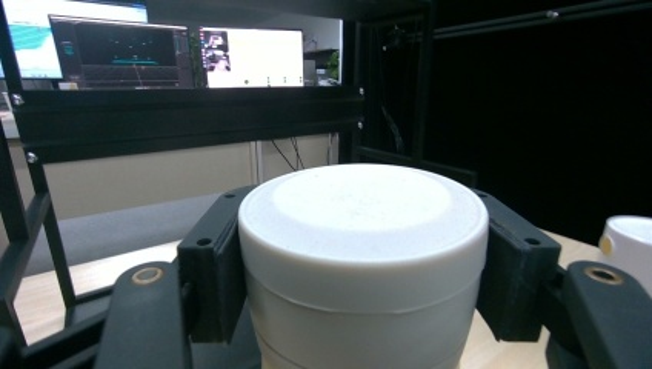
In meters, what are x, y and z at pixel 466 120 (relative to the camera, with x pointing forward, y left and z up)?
(1.221, -0.525, 0.235)

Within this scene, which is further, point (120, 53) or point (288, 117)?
point (120, 53)

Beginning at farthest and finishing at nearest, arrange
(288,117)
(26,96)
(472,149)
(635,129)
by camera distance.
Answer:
(472,149), (635,129), (288,117), (26,96)

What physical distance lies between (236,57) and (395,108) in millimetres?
920

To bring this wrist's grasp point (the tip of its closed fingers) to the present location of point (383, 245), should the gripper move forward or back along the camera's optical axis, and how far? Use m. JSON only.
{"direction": "back", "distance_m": 0.052}

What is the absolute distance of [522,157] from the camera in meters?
1.088

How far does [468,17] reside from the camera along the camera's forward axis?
44.28 inches

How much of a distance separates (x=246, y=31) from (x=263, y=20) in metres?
5.010

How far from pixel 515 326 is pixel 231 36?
6.339 feet

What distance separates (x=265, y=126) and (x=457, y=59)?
1.059 meters

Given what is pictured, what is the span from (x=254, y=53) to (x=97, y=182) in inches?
39.43

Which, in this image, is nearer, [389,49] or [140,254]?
[140,254]

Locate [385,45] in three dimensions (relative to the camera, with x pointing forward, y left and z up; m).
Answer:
(1.335, -0.246, 0.560)

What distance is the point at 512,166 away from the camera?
44.08 inches

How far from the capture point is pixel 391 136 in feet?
4.748

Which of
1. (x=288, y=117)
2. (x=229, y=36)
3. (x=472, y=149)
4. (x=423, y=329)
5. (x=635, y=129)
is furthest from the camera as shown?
(x=229, y=36)

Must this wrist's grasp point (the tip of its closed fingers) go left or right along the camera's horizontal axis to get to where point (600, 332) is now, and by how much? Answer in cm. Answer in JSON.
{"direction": "right", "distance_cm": 3.1}

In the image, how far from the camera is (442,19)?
1203mm

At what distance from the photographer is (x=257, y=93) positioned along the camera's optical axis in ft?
1.176

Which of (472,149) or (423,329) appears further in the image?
(472,149)

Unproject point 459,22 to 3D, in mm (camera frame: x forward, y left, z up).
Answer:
(1155, -471, 567)

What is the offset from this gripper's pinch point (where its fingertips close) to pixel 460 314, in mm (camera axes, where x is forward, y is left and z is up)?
(-46, -17, -19)

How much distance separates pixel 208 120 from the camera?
1.107 ft

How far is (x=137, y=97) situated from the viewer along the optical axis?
0.297 metres

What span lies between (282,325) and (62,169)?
149.4cm

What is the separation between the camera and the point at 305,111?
397 mm

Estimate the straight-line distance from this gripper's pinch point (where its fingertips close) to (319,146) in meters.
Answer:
1.675
